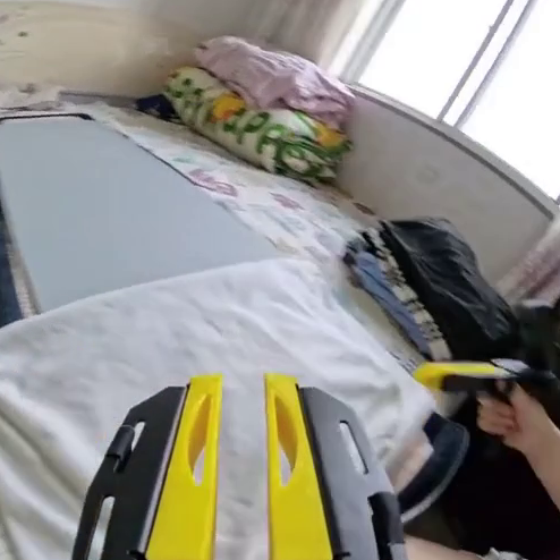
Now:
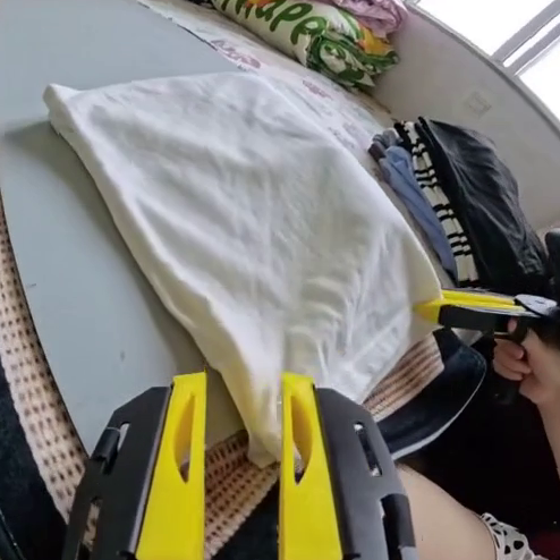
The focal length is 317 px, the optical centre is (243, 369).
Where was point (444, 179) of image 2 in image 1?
[410, 277]
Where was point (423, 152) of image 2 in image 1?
[388, 256]
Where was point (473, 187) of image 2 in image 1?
[436, 275]
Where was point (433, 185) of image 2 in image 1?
[401, 284]
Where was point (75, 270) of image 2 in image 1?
hidden
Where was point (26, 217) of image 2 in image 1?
[102, 410]
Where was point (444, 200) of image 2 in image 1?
[413, 295]
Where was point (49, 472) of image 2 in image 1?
out of view
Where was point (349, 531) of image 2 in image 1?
on the gripper
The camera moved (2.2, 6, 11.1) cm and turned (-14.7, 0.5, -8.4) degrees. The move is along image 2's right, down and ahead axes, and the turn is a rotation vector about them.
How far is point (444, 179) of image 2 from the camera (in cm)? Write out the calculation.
Match in image 1: (410, 277)
Lens distortion: too large to triangulate
Depth: about 51.2 cm
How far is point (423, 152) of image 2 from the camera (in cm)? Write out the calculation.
Match in image 1: (388, 256)
Lens distortion: too large to triangulate
Depth: about 51.8 cm
